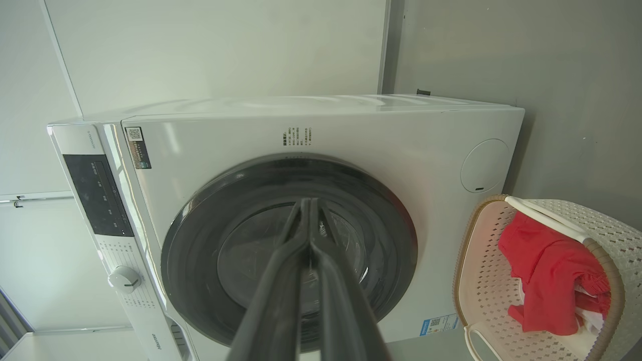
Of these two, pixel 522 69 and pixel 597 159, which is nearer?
pixel 597 159

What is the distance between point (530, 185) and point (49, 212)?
161.2 centimetres

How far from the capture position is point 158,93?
0.882 m

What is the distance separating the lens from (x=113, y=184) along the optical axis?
1.400ft

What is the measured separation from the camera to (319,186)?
424 millimetres

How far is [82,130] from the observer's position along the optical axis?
1.280ft

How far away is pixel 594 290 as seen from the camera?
29.1cm

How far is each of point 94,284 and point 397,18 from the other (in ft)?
5.848

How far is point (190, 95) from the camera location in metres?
0.898

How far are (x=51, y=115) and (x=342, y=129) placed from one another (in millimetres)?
1109

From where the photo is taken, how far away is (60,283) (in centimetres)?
112.0

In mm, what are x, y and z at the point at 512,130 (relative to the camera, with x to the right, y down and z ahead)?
(364, -131, 460)

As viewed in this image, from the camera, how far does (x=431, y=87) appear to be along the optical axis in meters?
0.792

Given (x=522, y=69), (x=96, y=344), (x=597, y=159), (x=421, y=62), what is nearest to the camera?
(x=597, y=159)

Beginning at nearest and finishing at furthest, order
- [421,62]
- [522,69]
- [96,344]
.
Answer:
[522,69], [421,62], [96,344]

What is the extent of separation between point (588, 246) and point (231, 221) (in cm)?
49.3

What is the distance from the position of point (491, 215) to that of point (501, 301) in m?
0.205

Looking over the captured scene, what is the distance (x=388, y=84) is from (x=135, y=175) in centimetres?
96.0

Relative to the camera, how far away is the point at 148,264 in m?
0.486

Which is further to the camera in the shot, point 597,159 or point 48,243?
point 48,243

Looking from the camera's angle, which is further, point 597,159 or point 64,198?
point 64,198

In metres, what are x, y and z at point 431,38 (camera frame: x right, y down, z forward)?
(0.350, -0.513, 0.772)

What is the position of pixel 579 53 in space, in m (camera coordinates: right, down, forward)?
(0.419, -0.238, 0.375)
